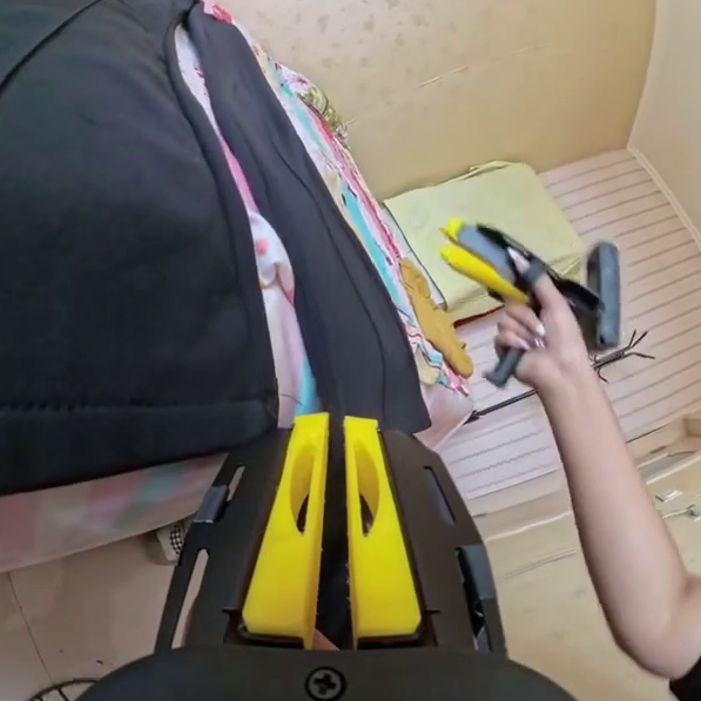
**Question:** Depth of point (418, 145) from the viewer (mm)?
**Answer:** 1929

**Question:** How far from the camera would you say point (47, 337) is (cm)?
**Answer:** 7.4

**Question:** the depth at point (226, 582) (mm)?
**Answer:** 57

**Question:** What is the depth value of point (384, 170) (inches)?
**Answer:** 81.3

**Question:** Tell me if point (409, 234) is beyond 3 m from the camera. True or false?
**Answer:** false

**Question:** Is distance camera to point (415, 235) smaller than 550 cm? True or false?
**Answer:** true

